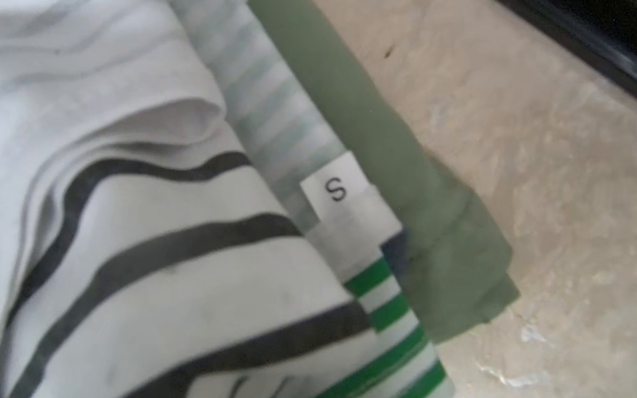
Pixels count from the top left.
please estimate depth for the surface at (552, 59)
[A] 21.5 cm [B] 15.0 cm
[B] 15.0 cm
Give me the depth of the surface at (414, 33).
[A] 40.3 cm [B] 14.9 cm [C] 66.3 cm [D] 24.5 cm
[B] 14.9 cm
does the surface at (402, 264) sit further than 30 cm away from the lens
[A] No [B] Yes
[A] No
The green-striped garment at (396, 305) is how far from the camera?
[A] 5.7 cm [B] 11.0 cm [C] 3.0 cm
[B] 11.0 cm
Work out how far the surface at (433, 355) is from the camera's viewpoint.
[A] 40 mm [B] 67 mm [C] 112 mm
[C] 112 mm
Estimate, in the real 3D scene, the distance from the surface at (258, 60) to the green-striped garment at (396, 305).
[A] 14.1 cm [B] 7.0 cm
[B] 7.0 cm
